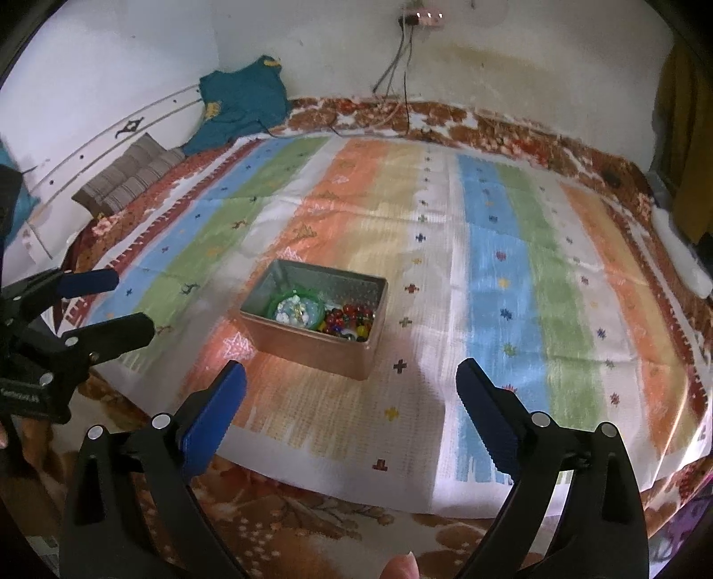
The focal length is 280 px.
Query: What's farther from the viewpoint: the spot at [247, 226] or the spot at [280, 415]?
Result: spot at [247, 226]
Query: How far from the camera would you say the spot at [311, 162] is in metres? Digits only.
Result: 0.631
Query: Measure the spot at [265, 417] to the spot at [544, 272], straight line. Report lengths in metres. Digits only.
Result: 0.460
